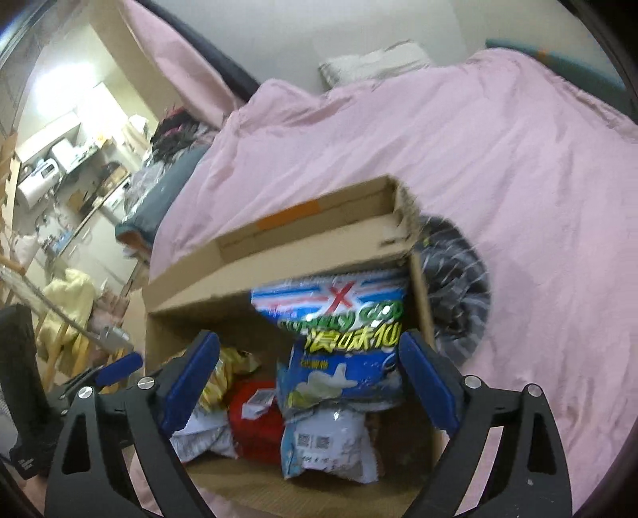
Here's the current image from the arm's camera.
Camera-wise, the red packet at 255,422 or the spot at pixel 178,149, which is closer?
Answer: the red packet at 255,422
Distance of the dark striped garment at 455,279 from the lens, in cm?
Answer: 20.7 cm
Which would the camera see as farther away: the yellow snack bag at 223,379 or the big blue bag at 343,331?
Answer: the yellow snack bag
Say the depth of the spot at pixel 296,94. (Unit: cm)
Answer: 75.1 cm
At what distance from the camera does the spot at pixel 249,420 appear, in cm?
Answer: 19.6 cm
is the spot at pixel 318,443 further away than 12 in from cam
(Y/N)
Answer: N
